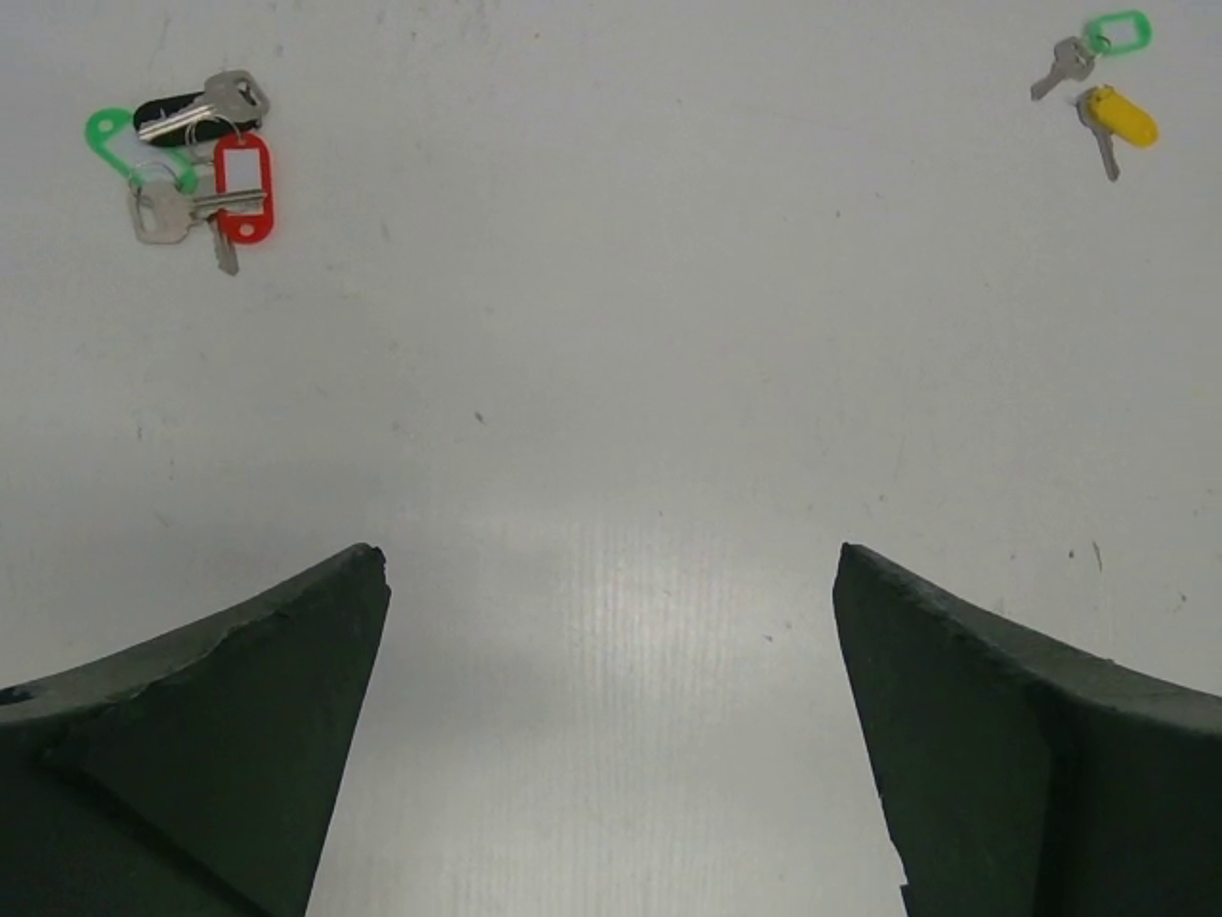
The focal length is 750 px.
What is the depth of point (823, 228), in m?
0.375
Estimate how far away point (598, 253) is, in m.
0.346
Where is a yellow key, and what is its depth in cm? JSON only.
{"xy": [1110, 106], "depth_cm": 42.5}
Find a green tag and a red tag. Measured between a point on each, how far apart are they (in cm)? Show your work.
Green tag: at (111, 138), depth ≈ 30.4 cm
Red tag: at (243, 161), depth ≈ 31.2 cm
Gap in the image plane ≈ 5.0 cm
Depth gap = 31.2 − 30.4 = 0.8 cm
Total distance = √(gap in the image plane² + depth gap²) = √(5.0² + 0.8²) = 5.1 cm
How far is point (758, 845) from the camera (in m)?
0.324
